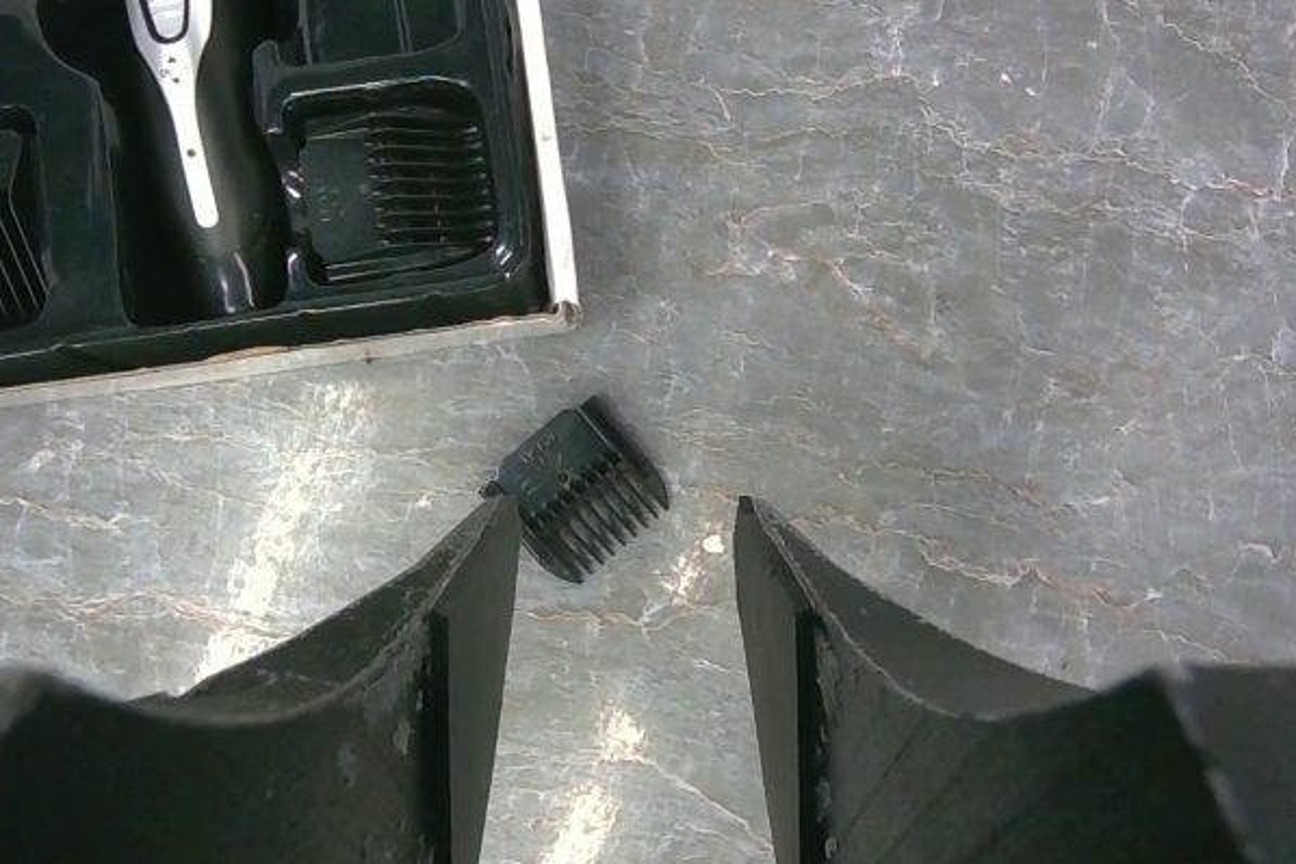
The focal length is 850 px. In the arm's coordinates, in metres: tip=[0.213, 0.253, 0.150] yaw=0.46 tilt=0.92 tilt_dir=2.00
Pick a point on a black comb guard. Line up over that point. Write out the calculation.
Black comb guard: at (586, 490)
Where the gripper would land: (617, 483)
Offset right in the picture ≈ -0.010 m
Offset up in the picture ≈ -0.002 m
Picture right, in the arm's axes = (cos(yaw), sin(yaw)) = (cos(0.46), sin(0.46)) = (0.896, 0.444)
Picture up, in the arm's axes = (-sin(yaw), cos(yaw)) = (-0.444, 0.896)
Move = offset right × picture right + offset up × picture up = -0.010 × (0.896, 0.444) + (-0.002) × (-0.444, 0.896) = (-0.008, -0.006) m
Goal = tip + move = (0.213, 0.253) + (-0.008, -0.006) = (0.205, 0.247) m
Length of the move = √((-0.008)² + (-0.006)²) = 0.010 m
Lined up to begin with (within 0.02 m)? 0.010 < 0.02, so yes
